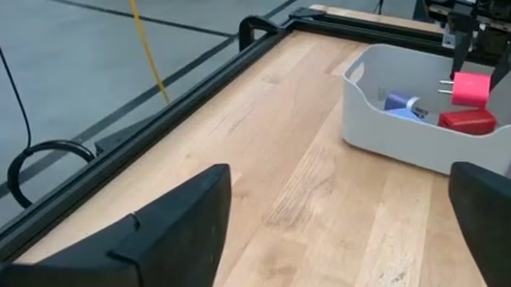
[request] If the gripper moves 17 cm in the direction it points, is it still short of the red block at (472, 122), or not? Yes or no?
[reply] yes
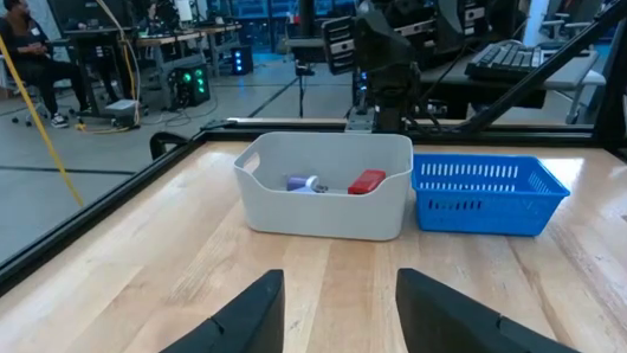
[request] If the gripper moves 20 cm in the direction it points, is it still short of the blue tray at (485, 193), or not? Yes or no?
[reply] yes
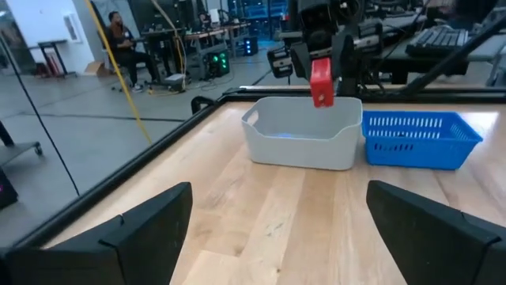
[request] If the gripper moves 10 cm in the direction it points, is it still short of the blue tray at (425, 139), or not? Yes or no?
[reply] yes
